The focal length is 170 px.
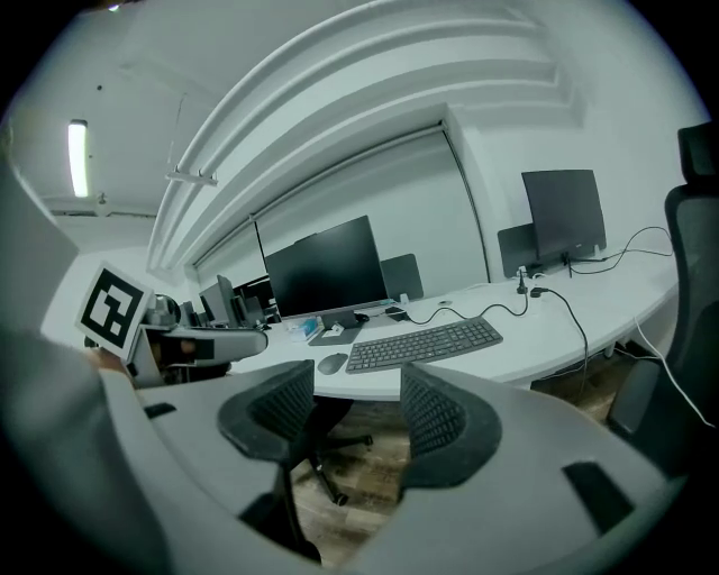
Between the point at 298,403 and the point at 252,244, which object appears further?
the point at 252,244

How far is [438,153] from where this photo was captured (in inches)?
34.34

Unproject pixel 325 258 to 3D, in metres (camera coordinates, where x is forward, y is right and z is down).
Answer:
(0.643, -0.132, -0.089)

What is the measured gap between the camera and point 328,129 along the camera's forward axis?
2.907ft

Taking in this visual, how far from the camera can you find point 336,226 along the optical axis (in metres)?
0.61

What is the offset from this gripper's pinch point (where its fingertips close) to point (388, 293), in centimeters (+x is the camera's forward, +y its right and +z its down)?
(47.9, 10.7, -1.2)

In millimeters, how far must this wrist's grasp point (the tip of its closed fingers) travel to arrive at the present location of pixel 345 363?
424

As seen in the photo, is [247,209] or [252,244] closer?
[247,209]

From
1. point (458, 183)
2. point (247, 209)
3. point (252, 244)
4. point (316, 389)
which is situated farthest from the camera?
point (252, 244)

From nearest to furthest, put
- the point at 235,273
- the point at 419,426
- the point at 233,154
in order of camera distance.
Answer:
the point at 419,426
the point at 233,154
the point at 235,273

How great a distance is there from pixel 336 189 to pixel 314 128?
453mm

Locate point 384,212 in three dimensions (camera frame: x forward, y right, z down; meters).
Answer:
(1.078, 0.168, -0.461)

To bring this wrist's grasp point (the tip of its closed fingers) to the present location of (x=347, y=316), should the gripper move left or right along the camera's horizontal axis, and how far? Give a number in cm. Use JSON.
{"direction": "left", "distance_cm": 4.5}

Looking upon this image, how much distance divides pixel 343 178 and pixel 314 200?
284 millimetres

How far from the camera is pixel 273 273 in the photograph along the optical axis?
29.45 inches

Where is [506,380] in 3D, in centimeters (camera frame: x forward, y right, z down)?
(25.2, 29.7, 20.0)

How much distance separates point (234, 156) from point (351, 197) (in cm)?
102.2

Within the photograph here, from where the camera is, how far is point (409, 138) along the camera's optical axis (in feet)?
2.92

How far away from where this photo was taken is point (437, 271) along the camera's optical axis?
3.417ft

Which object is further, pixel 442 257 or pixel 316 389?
pixel 442 257

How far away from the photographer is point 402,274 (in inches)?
32.99

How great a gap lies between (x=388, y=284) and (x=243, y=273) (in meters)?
1.67

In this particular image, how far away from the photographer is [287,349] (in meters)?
0.69

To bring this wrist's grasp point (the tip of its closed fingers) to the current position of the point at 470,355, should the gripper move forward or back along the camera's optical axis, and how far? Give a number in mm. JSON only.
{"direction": "forward", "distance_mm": 238}

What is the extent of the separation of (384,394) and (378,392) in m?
0.02

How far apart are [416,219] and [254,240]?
59.22 inches

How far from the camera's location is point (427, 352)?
402 millimetres
